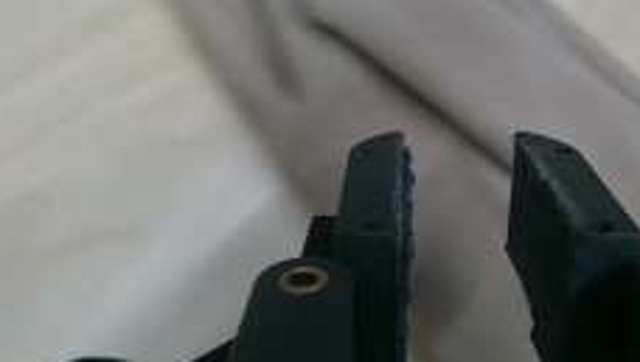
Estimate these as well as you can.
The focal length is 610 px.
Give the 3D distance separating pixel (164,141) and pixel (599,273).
107 millimeters
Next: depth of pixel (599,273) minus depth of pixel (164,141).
-77 millimeters
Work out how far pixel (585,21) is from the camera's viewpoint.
164 millimeters
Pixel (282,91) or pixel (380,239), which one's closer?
pixel (380,239)
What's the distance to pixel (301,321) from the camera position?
66 millimeters
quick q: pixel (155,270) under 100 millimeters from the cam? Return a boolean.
false
